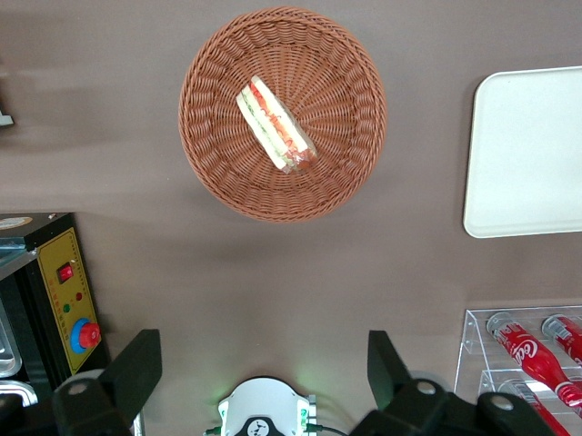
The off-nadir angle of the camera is 19°.
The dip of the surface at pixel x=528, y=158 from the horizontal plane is 0°.
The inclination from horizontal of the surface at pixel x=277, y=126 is 43°.
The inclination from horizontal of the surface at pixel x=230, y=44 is 62°.
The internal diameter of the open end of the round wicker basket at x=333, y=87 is 272 mm.
